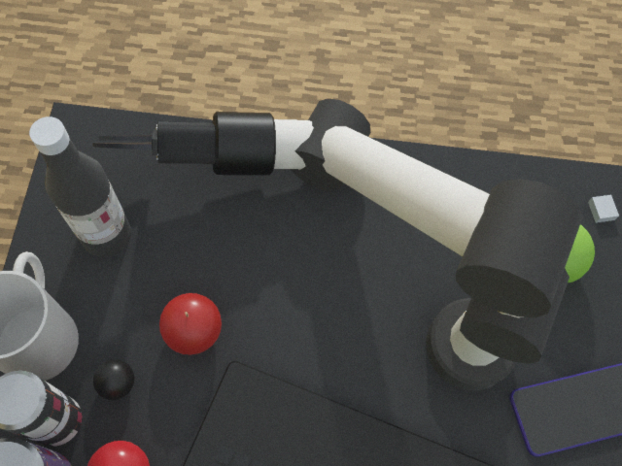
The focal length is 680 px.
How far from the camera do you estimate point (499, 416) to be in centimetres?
75.4

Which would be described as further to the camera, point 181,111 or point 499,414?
point 181,111

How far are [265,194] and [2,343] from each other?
34.7 centimetres

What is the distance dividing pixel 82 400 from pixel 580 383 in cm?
55.3

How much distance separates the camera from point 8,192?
1516 mm

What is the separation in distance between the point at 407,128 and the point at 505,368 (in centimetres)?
97.9

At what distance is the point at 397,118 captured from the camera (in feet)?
5.392

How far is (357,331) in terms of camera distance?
785mm

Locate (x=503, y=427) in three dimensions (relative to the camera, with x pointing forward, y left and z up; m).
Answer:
(0.749, -0.213, -0.215)

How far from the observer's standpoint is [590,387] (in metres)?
0.763

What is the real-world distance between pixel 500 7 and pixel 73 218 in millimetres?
1446

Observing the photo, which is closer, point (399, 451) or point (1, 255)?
point (399, 451)

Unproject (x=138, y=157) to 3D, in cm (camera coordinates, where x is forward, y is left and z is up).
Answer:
(86.3, 21.9, 9.6)

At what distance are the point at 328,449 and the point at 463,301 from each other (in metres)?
0.221

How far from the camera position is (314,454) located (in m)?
0.717

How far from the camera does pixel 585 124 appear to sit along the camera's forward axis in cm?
166.3

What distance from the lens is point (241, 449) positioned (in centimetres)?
71.6

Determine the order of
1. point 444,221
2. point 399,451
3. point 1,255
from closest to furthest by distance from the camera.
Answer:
point 444,221 < point 399,451 < point 1,255

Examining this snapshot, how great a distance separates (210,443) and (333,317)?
0.641ft

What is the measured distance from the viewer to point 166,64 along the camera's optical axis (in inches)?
65.96

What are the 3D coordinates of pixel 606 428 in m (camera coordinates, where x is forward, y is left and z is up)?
(0.746, -0.325, -0.215)

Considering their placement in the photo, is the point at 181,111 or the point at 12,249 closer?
the point at 12,249

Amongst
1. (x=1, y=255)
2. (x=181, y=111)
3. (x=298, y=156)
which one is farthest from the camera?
(x=181, y=111)
